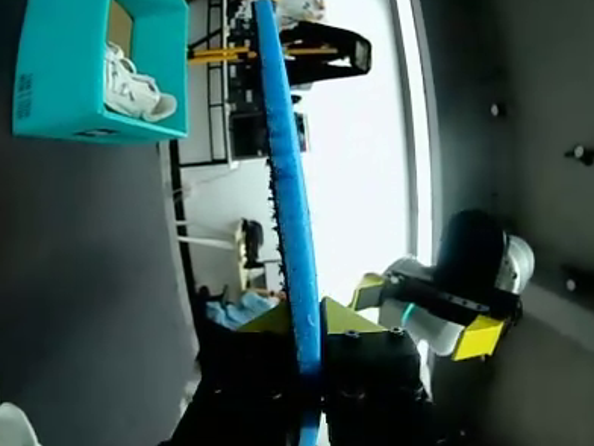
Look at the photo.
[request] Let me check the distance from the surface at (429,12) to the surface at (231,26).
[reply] approx. 2.043 m
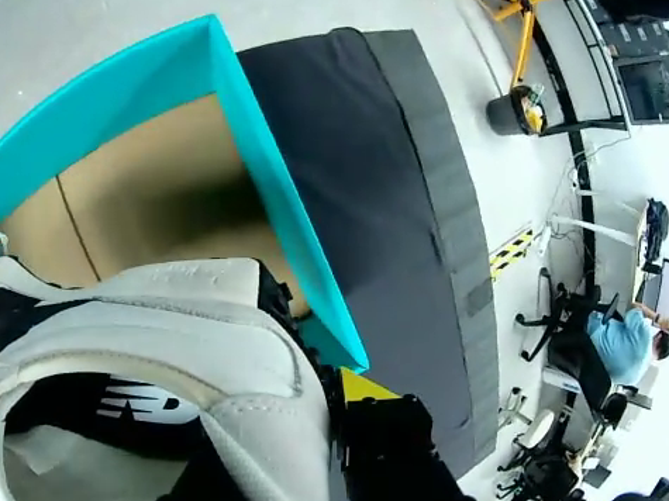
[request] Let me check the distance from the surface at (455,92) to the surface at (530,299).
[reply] approx. 1.422 m
